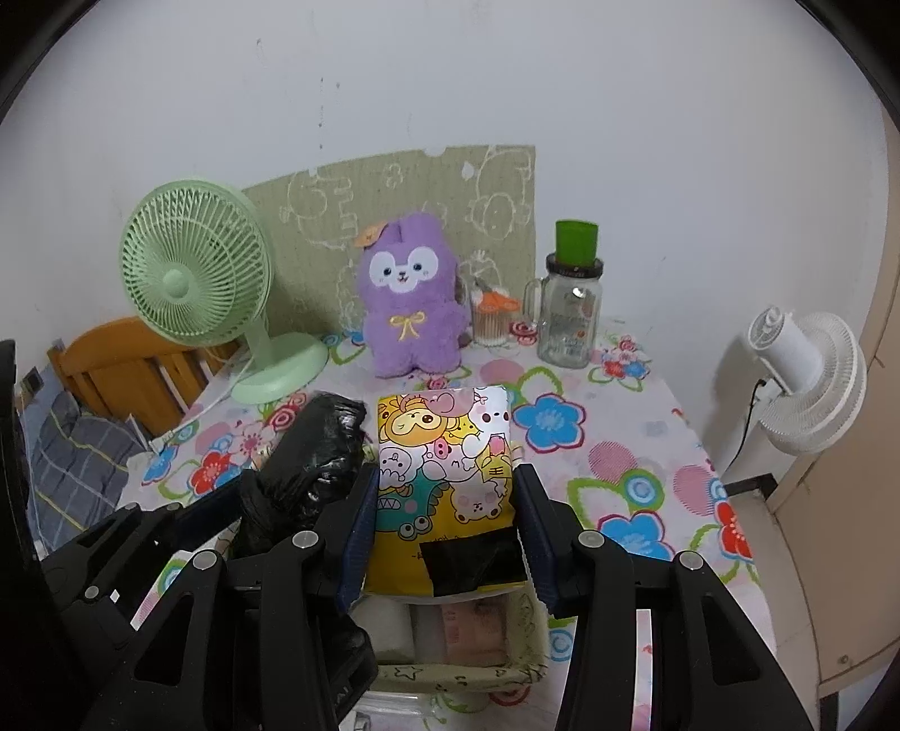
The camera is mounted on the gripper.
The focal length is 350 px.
### Which is the far one, the purple plush rabbit or the green lid?
[A] the green lid [B] the purple plush rabbit
B

### how far away is the green desk fan from the camera in this shot
[A] 5.1 inches [B] 10.7 inches [C] 1.1 inches [D] 2.4 inches
B

### Planning a pinch grasp on the purple plush rabbit: how wide is it?
[A] 2.2 inches [B] 4.8 inches
B

